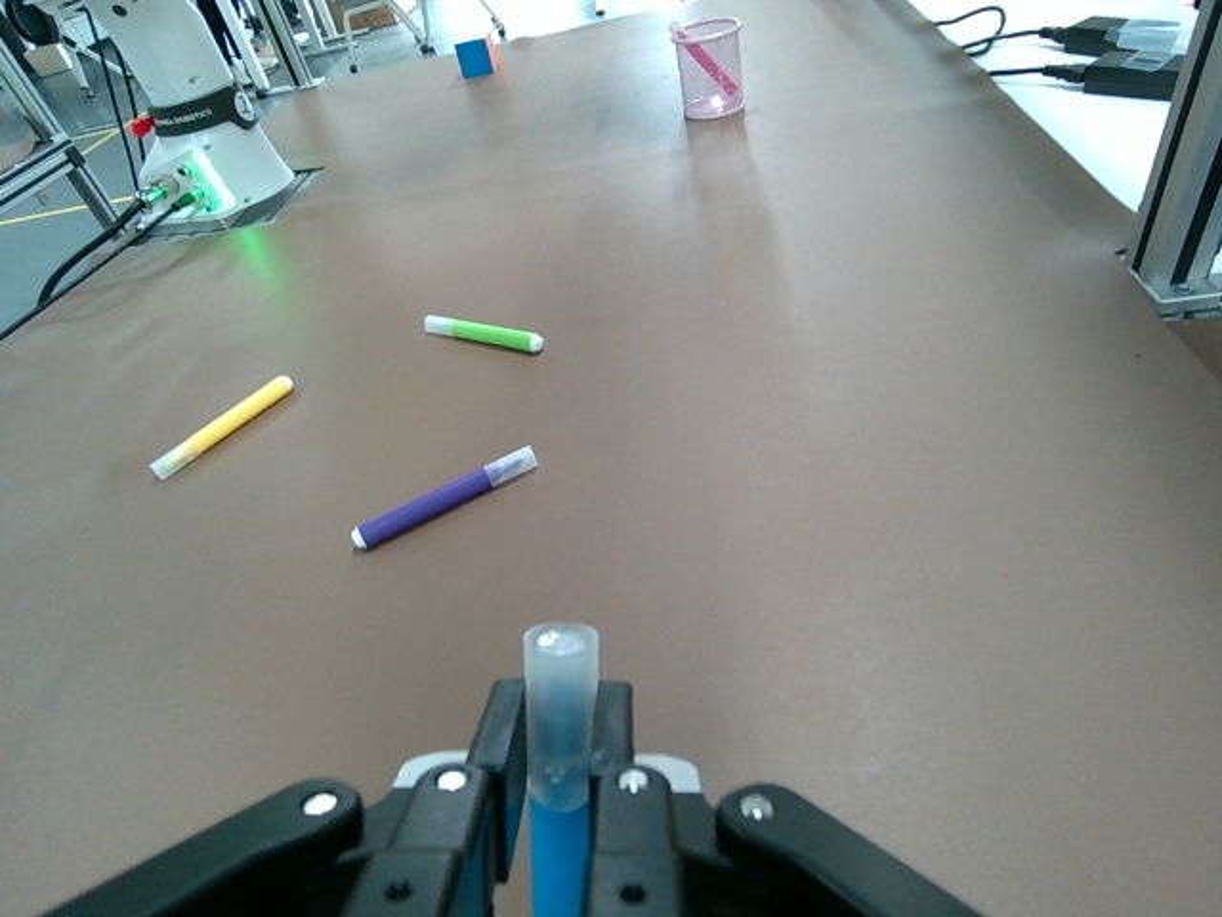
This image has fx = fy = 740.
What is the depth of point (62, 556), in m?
0.542
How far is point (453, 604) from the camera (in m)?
0.436
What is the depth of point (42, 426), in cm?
69.3
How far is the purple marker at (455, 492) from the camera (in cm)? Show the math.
True span ≈ 13.1 cm
Edges: (353, 542), (534, 455)
Apparent span = √((534 - 353)² + (542 - 455)²) = 201 px
Distance = focal length · true span / apparent span = 740 · 13.1 / 201 = 48.2 cm
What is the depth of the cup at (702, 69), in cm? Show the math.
True span ≈ 7.5 cm
Edges: (681, 72), (740, 65)
Apparent span = √((740 - 681)² + (72 - 65)²) = 59 px
Distance = focal length · true span / apparent span = 740 · 7.5 / 59 = 94.1 cm
